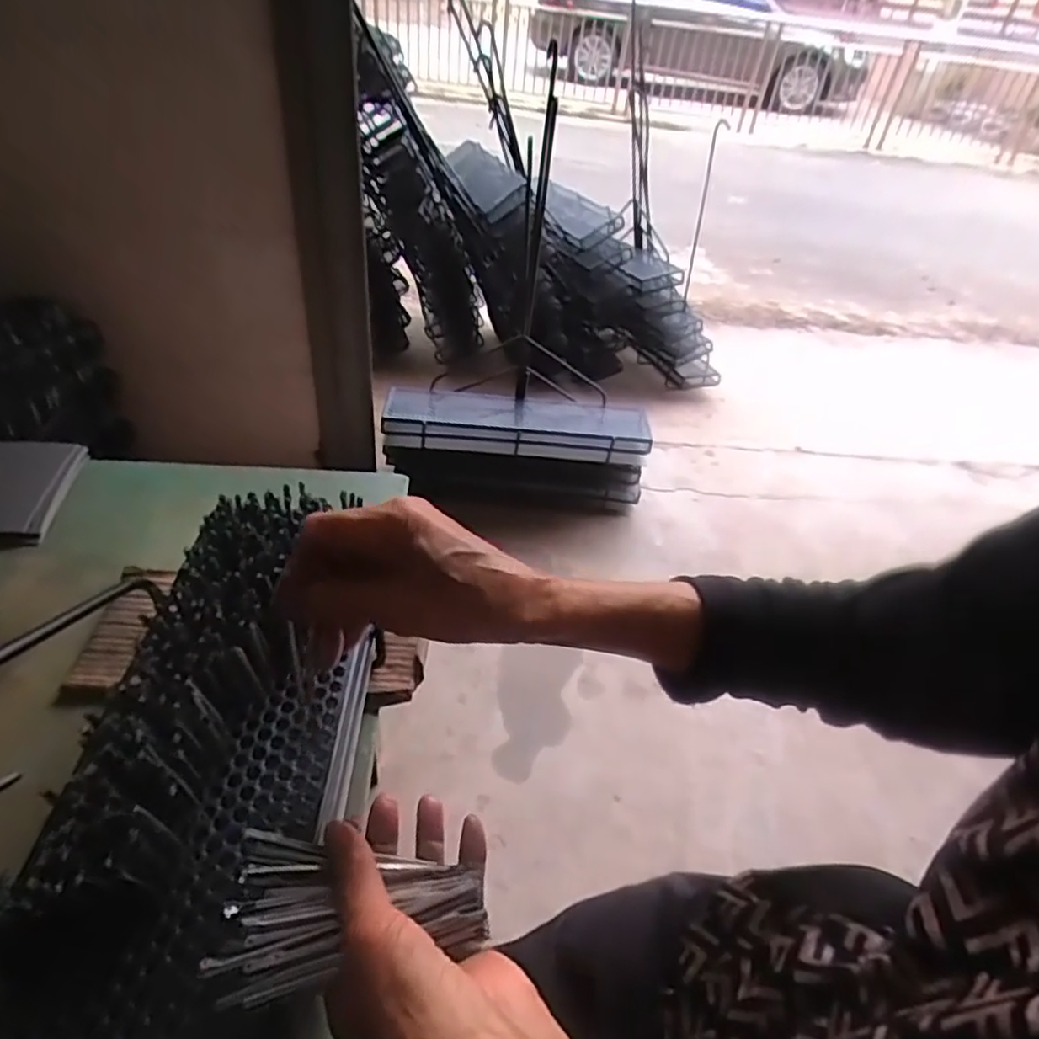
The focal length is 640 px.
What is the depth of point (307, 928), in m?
0.289
